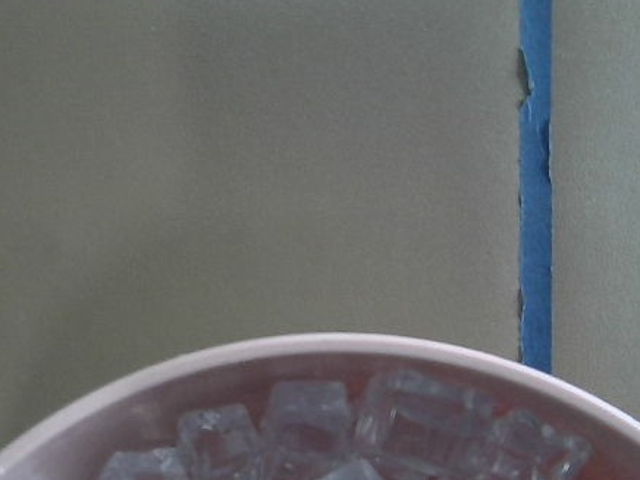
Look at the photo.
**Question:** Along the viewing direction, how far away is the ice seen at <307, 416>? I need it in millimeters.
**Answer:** It's roughly 175mm from the lens.

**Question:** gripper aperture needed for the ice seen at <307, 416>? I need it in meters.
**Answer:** Something like 0.022m.

